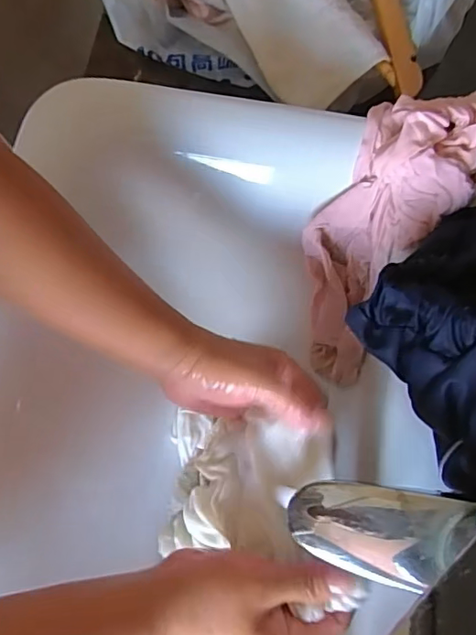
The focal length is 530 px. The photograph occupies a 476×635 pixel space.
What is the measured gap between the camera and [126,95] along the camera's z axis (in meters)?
0.41

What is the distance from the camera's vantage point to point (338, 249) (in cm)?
42.5

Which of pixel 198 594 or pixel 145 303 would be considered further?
pixel 145 303

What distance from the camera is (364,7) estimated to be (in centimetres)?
47.8

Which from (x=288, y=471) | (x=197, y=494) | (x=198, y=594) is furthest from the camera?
(x=197, y=494)

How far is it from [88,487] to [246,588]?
0.593 feet

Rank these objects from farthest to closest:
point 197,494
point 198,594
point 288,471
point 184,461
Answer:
point 184,461
point 197,494
point 288,471
point 198,594

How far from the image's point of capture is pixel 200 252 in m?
0.44

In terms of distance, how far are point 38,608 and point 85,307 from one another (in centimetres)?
17.0

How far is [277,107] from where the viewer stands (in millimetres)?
396

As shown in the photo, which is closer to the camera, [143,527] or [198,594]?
[198,594]

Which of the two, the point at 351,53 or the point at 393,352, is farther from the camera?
the point at 351,53

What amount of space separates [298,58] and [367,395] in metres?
0.30

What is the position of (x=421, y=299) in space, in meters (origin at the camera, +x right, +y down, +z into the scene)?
(0.103, -0.010, 0.298)

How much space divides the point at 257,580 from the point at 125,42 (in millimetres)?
486

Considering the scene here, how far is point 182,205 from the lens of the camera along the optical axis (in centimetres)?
42.9

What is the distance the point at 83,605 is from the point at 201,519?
111 mm

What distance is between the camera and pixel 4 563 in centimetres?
38.9

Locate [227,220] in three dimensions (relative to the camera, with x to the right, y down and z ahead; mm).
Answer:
(-9, -80, 431)

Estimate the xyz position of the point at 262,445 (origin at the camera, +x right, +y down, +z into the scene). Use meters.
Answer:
(0.016, 0.083, 0.348)

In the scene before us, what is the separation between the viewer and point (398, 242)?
37.4cm

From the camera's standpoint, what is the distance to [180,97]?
0.40 m

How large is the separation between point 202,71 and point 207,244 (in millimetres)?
182
